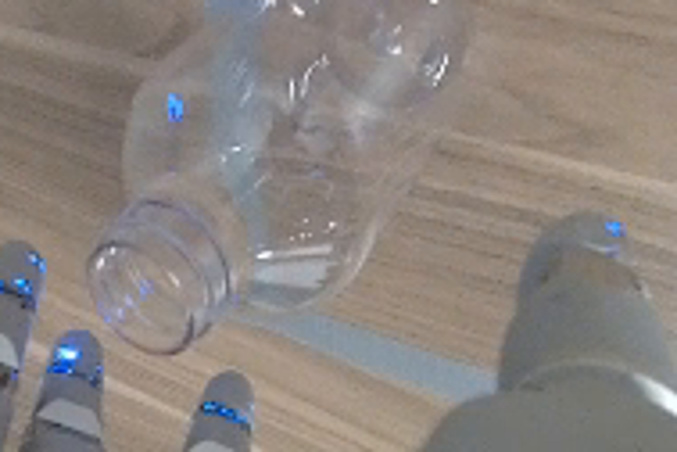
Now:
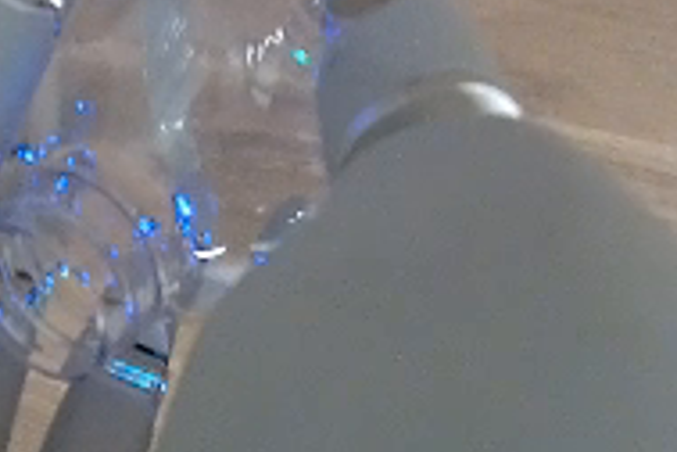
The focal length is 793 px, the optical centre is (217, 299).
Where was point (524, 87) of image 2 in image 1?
[569, 136]
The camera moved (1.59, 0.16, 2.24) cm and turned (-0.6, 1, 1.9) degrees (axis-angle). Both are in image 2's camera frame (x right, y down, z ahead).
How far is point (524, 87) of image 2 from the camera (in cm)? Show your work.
Same point in image 1: (569, 136)
Lens distortion: small, but non-square pixels can throw off triangulation
Depth ≈ 20.7 cm
